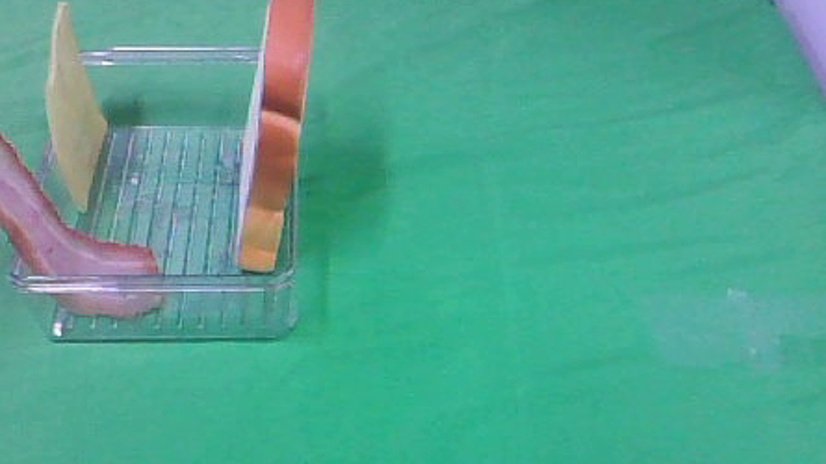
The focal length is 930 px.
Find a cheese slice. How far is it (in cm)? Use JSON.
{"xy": [77, 123], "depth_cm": 51.8}
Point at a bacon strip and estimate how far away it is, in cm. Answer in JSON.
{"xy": [56, 251], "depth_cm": 44.8}
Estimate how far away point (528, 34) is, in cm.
63.9
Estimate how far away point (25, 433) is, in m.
0.43
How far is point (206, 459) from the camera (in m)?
0.42
